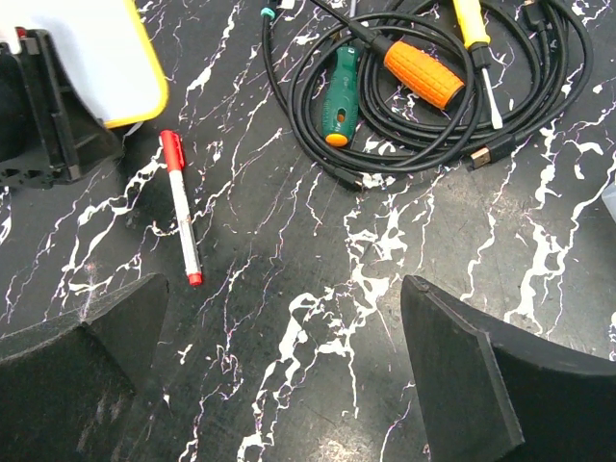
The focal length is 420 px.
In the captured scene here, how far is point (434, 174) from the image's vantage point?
12.32 inches

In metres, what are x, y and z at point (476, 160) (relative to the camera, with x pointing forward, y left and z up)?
(0.298, -0.120, 0.050)

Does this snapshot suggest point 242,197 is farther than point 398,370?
Yes

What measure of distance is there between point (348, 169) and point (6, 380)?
28.4 centimetres

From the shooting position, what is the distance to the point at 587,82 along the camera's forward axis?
30.1 cm

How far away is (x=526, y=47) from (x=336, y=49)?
0.147 m

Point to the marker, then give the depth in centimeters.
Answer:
(183, 212), 33.8 centimeters

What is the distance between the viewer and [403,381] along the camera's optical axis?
0.277 m

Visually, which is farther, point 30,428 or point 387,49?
point 387,49

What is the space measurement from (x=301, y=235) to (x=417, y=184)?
3.74 inches

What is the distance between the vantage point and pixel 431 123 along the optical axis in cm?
32.4

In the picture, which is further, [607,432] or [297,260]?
[297,260]

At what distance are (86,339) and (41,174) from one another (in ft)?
0.775

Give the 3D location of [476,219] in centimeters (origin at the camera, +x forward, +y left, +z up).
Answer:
(29.7, -12.0, 0.8)

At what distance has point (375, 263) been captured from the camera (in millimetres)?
303

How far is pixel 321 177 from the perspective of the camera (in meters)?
0.332

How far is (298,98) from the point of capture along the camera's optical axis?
33.9cm

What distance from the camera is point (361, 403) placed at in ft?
0.913
